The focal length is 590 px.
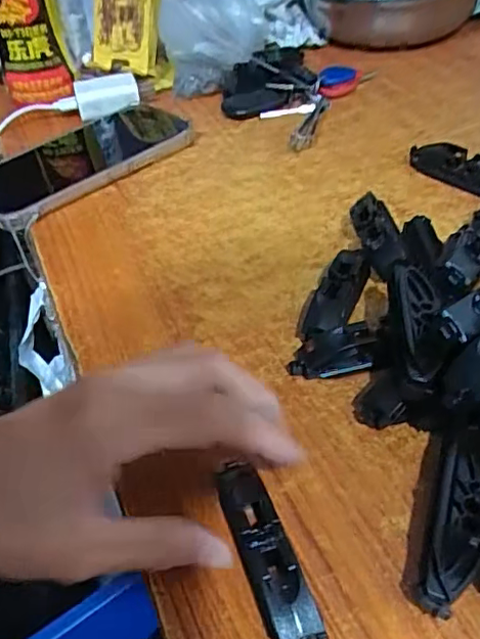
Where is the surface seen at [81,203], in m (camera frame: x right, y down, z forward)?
(-0.112, -0.081, 0.422)

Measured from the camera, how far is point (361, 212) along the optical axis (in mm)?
352

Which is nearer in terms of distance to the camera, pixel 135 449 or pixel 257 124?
pixel 135 449

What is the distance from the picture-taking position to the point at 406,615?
19.9 centimetres

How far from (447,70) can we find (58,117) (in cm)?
34.4

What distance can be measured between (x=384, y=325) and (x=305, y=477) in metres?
0.09

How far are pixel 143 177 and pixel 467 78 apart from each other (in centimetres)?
29.1

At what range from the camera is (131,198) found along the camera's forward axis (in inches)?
16.62

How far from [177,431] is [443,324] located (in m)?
0.12

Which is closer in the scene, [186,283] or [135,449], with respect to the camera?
[135,449]

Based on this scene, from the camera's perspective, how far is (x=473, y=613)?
0.20m

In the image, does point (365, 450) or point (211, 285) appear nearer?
point (365, 450)

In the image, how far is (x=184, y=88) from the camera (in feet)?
1.71

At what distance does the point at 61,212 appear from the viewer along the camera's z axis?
420 millimetres

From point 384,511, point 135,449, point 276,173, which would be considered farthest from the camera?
point 276,173

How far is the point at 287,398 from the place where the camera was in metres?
0.28

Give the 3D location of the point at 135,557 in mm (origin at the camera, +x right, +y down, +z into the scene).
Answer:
(-35, 79, 190)

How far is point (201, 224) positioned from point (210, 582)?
0.783ft

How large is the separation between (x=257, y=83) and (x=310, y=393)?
1.100 ft

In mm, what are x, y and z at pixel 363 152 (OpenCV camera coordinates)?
(89, -119, 437)

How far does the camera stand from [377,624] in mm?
197

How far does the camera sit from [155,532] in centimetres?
19.3

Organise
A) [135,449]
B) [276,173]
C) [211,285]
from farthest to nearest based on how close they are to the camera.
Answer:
[276,173] > [211,285] > [135,449]
